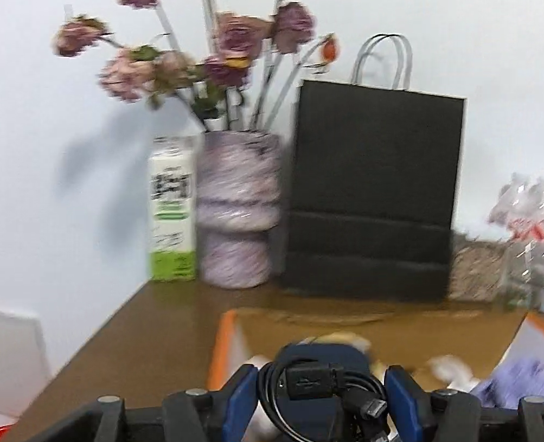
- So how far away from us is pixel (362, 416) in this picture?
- 12.4 centimeters
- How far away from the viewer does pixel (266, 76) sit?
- 54.4 centimeters
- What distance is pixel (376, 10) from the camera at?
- 63.8 centimeters
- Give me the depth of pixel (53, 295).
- 80.1 centimeters
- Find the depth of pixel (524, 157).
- 65.4 centimeters
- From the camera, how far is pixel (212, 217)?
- 61.3 centimeters
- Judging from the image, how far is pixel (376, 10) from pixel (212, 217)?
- 45.8 centimeters
